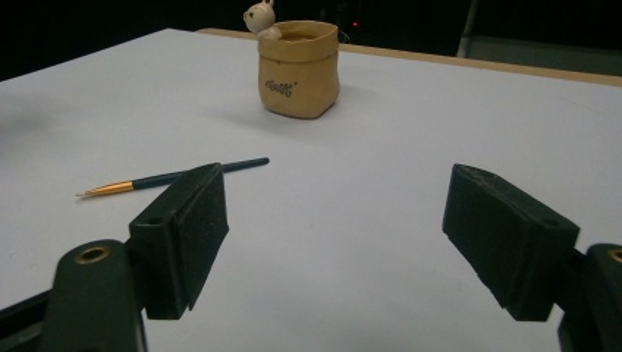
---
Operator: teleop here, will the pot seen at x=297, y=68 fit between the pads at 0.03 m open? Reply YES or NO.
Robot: NO
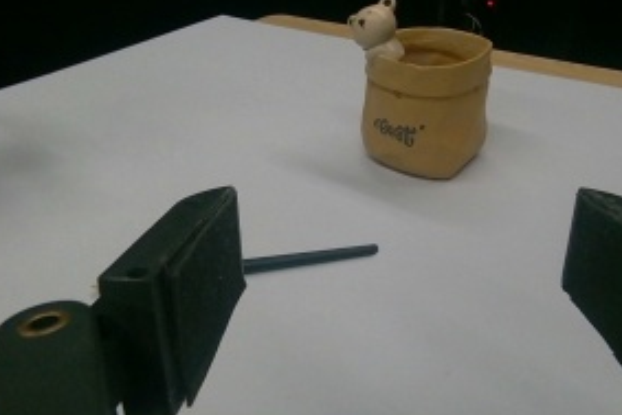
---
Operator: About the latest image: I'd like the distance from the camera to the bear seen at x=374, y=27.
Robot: 0.279 m
